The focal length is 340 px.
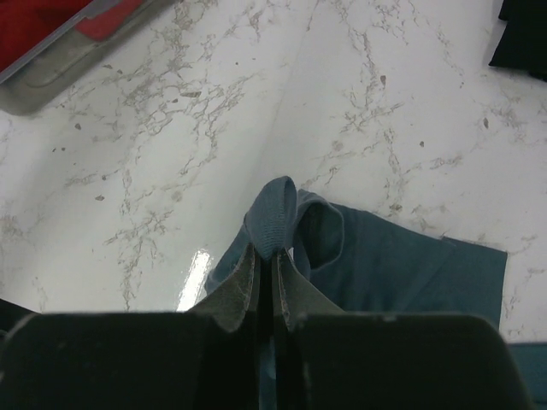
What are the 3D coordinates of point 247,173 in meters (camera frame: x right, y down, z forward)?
(-0.028, -0.037, 0.387)

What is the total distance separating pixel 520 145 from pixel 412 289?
0.697 ft

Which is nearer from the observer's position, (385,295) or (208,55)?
(385,295)

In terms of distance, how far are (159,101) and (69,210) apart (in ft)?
0.560

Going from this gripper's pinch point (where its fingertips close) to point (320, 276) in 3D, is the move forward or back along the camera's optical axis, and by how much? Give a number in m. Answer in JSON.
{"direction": "forward", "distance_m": 0.188}

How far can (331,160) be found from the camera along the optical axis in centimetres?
38.4

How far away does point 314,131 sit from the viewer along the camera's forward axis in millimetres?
396

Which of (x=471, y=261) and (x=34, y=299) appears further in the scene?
(x=34, y=299)

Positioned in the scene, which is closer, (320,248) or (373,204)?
(320,248)

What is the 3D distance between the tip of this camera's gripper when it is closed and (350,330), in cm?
11.7

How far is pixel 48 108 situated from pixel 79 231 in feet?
0.585

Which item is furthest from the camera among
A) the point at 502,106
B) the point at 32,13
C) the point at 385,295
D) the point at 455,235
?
the point at 32,13

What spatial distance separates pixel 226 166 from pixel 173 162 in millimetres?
63

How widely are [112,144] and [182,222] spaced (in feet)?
0.452

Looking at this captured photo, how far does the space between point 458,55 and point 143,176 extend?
0.414 meters

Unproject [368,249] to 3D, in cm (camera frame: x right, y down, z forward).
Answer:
(9.9, 4.5, 34.1)

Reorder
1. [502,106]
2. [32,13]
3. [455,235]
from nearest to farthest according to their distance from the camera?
[455,235] → [502,106] → [32,13]

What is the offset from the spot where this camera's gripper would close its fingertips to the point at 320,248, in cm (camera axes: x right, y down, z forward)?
(5.1, 2.3, 19.3)

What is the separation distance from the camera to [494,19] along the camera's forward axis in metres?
0.422

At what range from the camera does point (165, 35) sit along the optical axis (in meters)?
0.448

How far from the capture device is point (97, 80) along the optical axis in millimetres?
435

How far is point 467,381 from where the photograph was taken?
0.098 ft

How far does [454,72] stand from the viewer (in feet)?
1.329

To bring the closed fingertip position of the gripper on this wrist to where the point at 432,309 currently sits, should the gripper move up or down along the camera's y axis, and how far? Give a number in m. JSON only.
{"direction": "down", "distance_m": 0.082}

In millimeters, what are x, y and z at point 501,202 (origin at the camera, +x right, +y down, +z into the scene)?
(249, -3, 359)

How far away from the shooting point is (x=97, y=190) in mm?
394

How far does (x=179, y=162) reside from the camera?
0.396 meters
